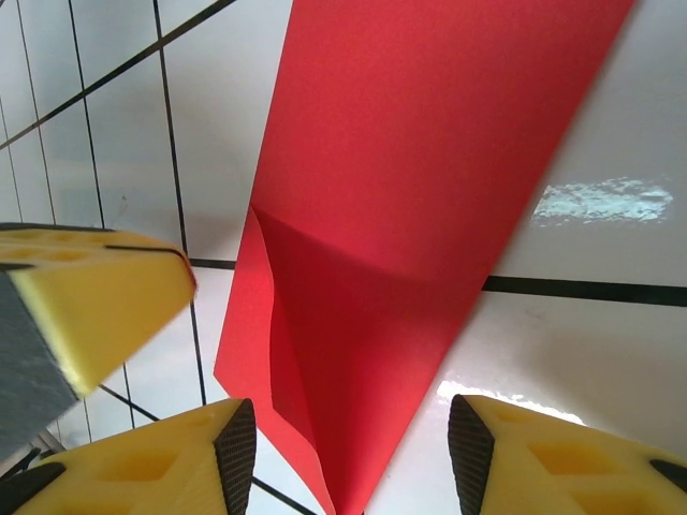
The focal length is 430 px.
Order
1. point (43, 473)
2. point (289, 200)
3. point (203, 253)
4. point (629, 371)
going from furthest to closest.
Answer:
point (203, 253) > point (289, 200) > point (629, 371) > point (43, 473)

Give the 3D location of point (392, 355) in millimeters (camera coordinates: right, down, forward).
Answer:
(15, 29, 130)

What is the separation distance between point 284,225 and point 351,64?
0.191ft

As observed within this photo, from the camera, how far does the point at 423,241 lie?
0.12m

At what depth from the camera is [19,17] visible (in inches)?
12.23

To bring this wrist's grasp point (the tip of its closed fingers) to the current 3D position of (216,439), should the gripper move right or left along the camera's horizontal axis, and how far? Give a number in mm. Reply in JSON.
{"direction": "left", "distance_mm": 23}

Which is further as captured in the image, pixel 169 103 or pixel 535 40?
pixel 169 103

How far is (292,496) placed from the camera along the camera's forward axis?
17.7 cm

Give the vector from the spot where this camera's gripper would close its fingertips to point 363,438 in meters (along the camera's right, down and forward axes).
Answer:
(0.005, 0.025, 0.050)

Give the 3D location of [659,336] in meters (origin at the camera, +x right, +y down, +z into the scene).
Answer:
(0.064, 0.015, 0.085)

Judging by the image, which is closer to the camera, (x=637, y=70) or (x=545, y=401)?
(x=637, y=70)

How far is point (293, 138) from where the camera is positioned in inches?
5.66

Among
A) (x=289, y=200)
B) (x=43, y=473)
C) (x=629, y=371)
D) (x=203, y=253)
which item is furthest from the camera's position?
(x=203, y=253)

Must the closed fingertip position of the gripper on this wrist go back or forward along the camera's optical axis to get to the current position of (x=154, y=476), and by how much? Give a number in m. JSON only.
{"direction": "back", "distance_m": 0.023}

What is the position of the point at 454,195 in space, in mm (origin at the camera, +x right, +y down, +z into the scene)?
(29, -17, 109)

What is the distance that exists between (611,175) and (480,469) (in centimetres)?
6.3

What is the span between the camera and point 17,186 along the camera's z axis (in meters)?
0.39

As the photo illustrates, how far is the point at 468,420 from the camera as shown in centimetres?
8.0

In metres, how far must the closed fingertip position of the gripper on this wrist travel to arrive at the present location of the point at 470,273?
0.05

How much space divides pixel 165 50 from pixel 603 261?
0.19 meters

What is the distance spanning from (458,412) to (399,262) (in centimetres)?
4.9

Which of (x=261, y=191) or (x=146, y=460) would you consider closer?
(x=146, y=460)

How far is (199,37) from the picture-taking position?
0.17m

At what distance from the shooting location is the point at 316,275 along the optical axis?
0.15 metres

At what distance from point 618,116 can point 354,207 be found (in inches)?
2.80

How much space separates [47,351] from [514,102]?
124 mm

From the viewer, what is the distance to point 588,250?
9.1cm
